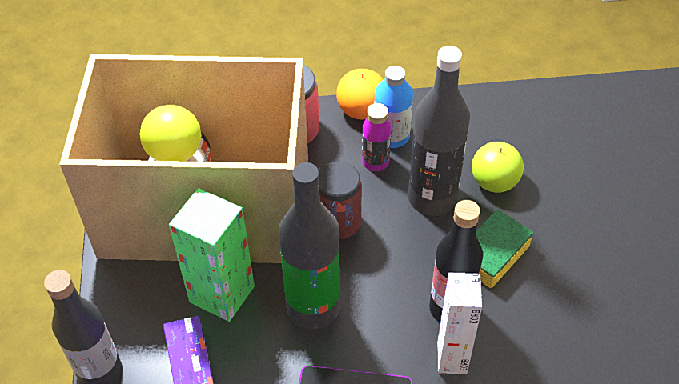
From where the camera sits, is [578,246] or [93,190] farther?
[578,246]

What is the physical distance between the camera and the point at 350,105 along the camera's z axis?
1.47m

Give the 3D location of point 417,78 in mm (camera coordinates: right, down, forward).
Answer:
(214, -312, 2532)

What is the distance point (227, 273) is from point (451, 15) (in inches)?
65.57

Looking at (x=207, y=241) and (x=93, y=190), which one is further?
(x=93, y=190)

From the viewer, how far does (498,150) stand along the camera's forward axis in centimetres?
138.4

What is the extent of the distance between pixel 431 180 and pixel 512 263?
168 millimetres

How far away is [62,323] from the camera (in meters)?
1.10

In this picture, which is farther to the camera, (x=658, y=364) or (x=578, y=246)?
(x=578, y=246)

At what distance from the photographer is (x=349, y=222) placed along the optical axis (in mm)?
1340

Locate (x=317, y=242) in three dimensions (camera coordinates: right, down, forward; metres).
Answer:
(-0.027, 0.062, 1.129)

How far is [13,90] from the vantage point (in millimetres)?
2515

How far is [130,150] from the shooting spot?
4.776 feet

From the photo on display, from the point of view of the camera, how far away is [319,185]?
1299 mm

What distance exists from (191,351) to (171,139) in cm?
28.5

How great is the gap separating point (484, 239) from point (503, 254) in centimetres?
3.5

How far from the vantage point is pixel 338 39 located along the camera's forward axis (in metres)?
2.63
